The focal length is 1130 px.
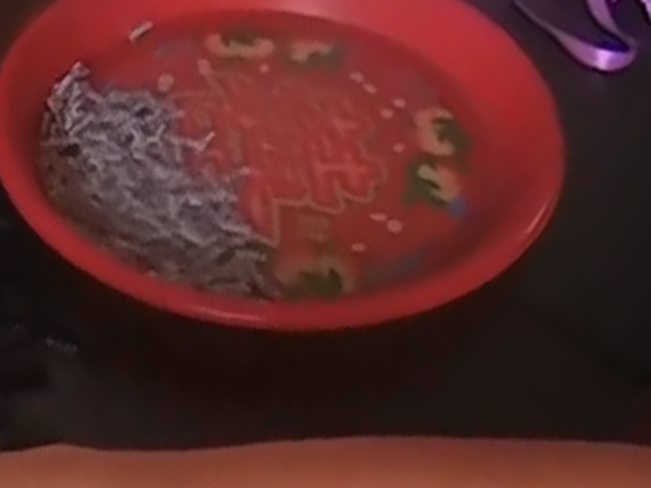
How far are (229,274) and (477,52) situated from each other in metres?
0.164

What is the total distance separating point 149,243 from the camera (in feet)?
1.452

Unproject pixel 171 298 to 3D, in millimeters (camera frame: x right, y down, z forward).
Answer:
(-55, 20, 402)

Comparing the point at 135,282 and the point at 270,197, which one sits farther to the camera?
the point at 270,197

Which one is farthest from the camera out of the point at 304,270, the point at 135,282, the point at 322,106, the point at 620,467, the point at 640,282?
the point at 640,282

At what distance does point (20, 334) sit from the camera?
0.410 metres

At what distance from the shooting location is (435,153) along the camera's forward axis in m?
0.506

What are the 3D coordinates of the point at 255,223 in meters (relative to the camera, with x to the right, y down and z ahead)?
(-0.029, -0.009, 0.466)

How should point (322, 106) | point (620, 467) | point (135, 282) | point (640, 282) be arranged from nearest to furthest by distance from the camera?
point (620, 467), point (135, 282), point (322, 106), point (640, 282)

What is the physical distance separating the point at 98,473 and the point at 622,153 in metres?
0.879

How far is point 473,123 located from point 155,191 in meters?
0.150

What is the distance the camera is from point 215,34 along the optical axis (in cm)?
55.4

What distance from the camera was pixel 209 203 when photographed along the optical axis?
1.523 feet

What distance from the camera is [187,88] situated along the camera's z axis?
0.522 meters

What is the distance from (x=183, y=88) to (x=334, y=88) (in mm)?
70

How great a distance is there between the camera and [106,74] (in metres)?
0.524

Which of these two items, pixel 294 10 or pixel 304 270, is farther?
pixel 294 10

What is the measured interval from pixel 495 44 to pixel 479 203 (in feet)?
0.281

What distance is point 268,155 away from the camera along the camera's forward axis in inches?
19.47

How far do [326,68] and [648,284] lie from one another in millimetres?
791

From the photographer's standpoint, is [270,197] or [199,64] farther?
[199,64]

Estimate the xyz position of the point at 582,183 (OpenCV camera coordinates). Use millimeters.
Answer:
(260, -61, 1183)

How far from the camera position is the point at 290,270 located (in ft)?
1.476
